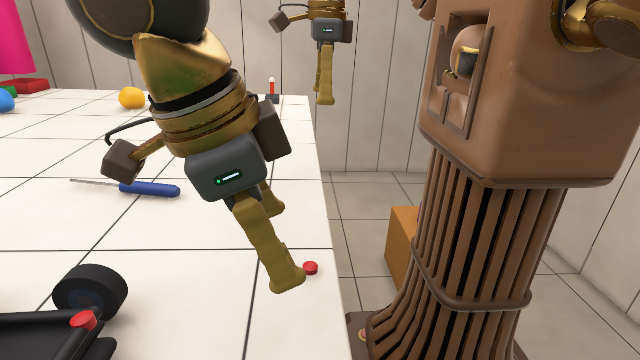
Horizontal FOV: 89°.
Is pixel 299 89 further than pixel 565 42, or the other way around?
pixel 299 89

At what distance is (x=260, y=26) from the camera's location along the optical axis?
6.973 ft

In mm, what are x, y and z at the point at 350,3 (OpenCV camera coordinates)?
(196, -1132, 2103)

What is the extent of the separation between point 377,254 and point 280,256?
1.508 metres

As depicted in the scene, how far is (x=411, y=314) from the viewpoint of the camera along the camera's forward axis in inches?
34.03

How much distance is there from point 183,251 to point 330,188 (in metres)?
1.868

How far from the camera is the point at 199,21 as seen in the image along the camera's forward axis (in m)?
0.185

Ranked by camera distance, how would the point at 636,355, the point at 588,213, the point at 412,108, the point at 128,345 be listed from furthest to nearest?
the point at 412,108, the point at 588,213, the point at 636,355, the point at 128,345

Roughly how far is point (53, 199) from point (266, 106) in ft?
1.982

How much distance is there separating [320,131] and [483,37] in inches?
77.59

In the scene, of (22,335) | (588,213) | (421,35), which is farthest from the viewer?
(421,35)

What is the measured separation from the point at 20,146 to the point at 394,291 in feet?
4.557

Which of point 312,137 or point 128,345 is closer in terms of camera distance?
point 128,345

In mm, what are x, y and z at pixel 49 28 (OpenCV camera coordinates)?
(-1690, -947, 2050)

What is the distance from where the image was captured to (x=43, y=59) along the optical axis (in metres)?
2.122

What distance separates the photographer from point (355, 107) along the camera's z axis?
2.398 m

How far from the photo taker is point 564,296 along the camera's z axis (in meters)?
1.472

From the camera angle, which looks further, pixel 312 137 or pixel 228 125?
pixel 312 137

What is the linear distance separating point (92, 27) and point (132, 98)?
3.908ft

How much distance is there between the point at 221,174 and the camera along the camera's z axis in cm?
20.8

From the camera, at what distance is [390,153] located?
2.575 meters

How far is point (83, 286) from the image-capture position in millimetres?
341

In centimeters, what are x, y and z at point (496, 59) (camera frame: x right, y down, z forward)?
(26.1, -17.9, 48.6)
